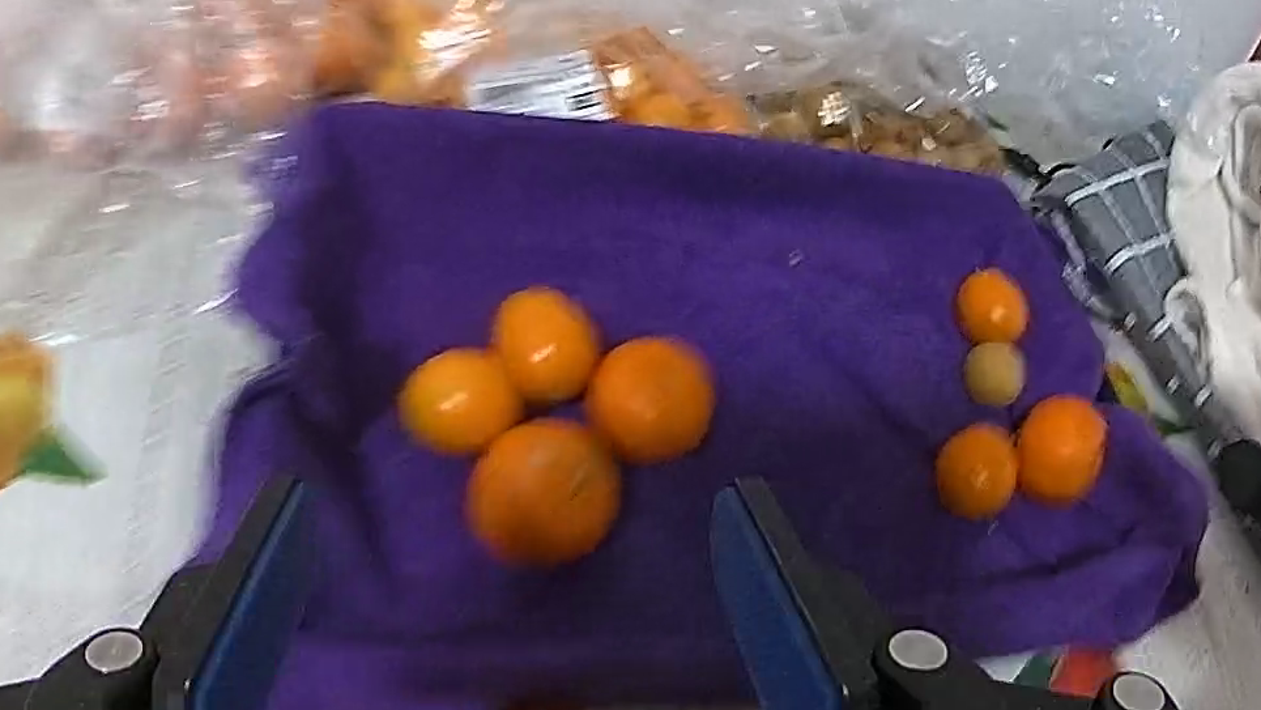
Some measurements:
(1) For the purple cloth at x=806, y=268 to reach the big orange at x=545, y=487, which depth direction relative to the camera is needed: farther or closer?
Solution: closer
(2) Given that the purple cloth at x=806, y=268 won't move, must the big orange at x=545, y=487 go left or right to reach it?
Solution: right
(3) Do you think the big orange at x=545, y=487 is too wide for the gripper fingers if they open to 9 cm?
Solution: no
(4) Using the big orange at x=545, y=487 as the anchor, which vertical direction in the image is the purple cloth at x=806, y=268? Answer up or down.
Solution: up
